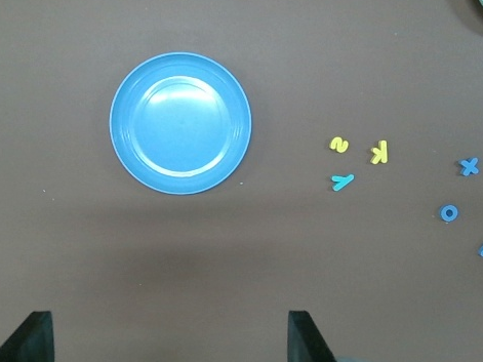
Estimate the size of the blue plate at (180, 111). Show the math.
Real span: about 19.7 cm
Edges: (180, 52), (180, 194)
Span in pixels = 194 - 52 = 142 px
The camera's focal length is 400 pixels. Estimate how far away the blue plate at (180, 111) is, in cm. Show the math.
Distance = focal length * real span / span in pixels = 400 * 19.7 / 142 = 55.5 cm
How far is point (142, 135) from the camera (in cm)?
56.8
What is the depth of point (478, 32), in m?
0.563
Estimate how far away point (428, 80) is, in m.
0.571
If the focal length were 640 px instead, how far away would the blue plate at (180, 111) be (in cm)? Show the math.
Distance = focal length * real span / span in pixels = 640 * 19.7 / 142 = 88.8 cm
